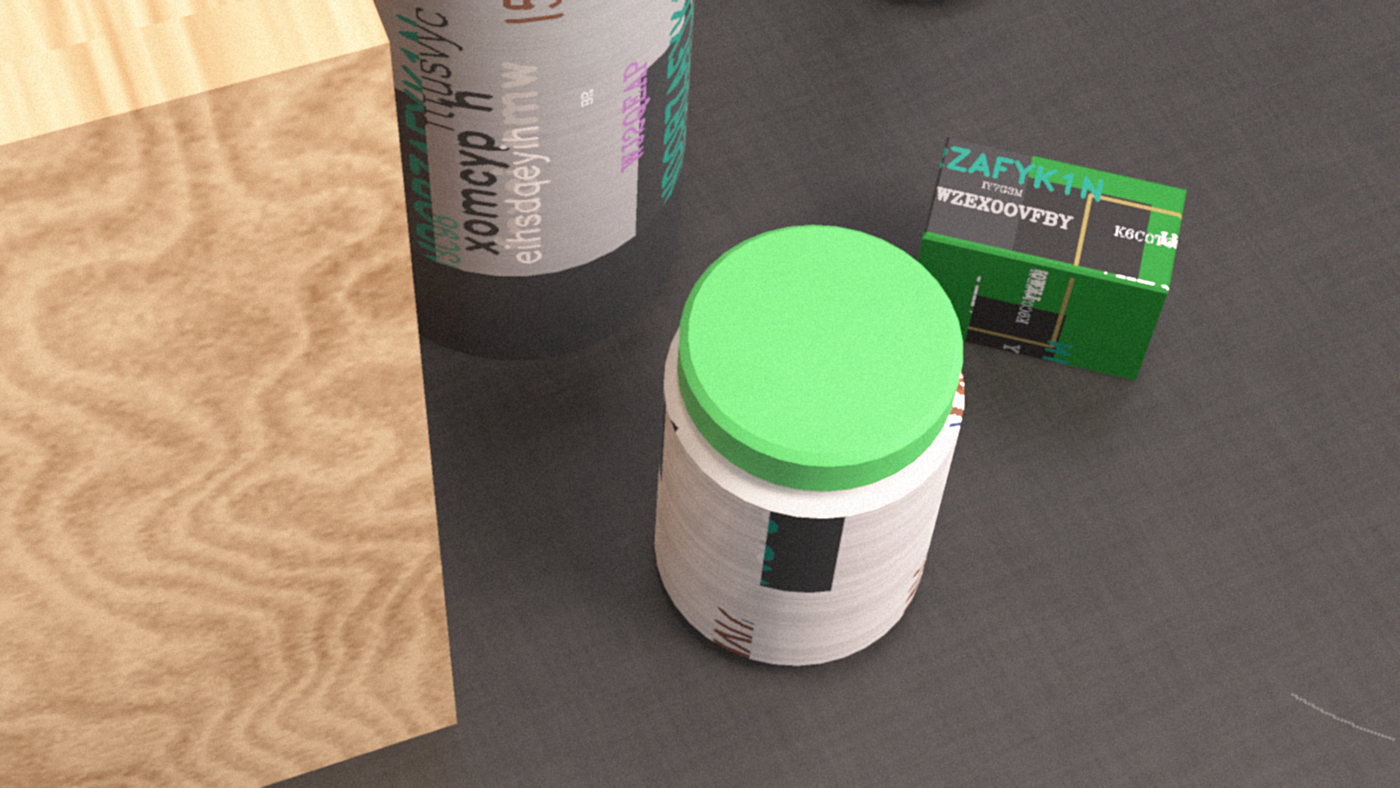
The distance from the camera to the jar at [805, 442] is 0.54 m.
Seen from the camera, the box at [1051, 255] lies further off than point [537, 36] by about 0.08 m.
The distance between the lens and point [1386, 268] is 0.69 m.
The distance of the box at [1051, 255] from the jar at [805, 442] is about 0.13 m.
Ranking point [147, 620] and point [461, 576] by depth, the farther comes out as point [461, 576].
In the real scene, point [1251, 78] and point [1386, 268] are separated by 0.07 m, point to point.
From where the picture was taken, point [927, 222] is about 0.64 m away.
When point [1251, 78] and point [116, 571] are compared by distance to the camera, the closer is point [116, 571].
